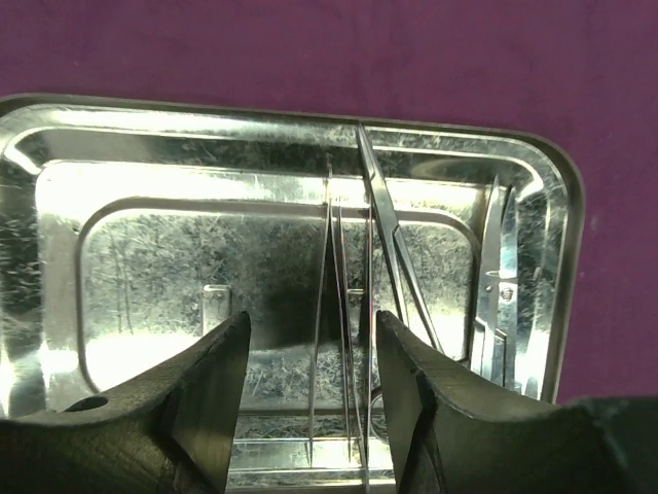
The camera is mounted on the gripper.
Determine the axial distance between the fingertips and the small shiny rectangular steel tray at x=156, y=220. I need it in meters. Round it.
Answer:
0.04
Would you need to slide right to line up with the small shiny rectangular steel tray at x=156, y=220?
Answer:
no
